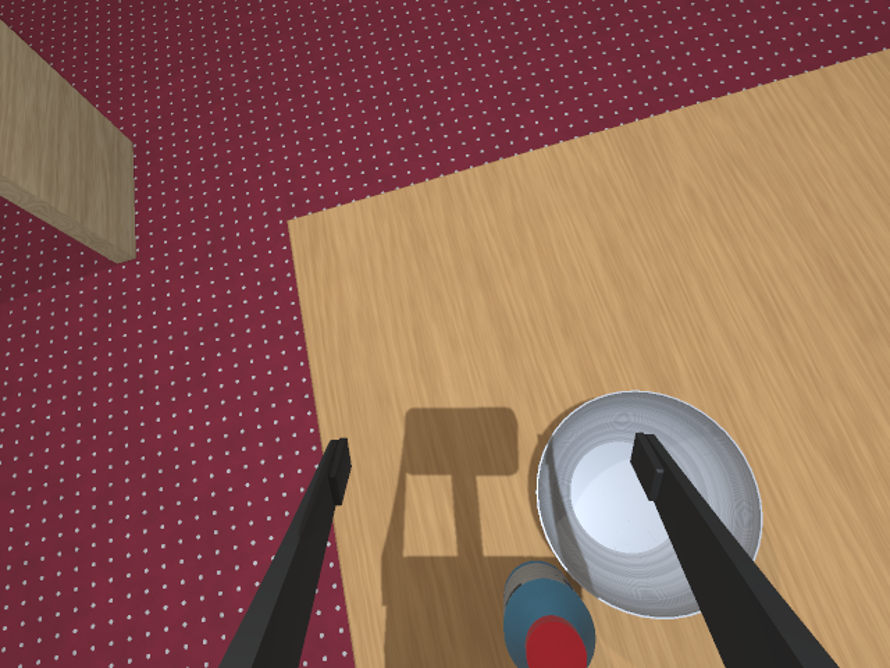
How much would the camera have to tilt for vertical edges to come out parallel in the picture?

71°

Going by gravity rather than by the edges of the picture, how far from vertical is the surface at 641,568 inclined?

41°

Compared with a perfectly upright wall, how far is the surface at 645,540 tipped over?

90°

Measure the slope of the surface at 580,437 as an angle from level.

52°

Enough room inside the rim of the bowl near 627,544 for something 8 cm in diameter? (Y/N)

Y

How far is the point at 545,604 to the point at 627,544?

13 cm

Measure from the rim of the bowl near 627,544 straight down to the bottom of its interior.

6 cm

